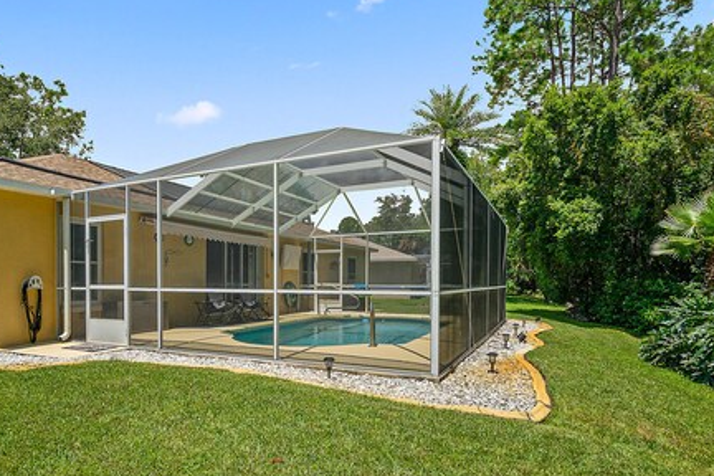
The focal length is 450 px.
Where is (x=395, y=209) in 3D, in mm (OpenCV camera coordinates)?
(997, -763, 13092)

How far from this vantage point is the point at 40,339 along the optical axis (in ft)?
29.3

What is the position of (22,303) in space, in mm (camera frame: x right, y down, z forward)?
(-7162, 1381, 8544)

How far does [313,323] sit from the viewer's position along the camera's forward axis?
14.8m

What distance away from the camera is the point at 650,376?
822 cm

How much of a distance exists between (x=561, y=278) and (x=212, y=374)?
16.0 metres

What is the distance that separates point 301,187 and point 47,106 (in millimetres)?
25170

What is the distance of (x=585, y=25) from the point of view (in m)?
22.9

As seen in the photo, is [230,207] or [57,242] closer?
[57,242]

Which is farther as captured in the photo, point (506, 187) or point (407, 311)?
point (506, 187)

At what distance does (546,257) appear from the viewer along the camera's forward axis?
737 inches

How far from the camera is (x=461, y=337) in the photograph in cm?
862

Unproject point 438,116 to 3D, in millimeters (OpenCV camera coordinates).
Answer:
(4783, -7376, 29575)

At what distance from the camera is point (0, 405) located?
4.49 m

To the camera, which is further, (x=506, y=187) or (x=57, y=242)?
(x=506, y=187)

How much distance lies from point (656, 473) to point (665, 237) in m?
11.3

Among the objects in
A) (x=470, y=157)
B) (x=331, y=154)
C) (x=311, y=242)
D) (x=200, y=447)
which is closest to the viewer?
(x=200, y=447)

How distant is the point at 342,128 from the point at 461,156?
868 inches

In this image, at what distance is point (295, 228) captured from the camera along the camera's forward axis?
52.5 ft

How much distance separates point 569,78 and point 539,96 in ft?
4.73

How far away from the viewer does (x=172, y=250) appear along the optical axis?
1202 centimetres

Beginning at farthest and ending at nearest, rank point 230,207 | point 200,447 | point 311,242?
point 311,242 → point 230,207 → point 200,447

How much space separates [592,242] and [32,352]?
17083 millimetres
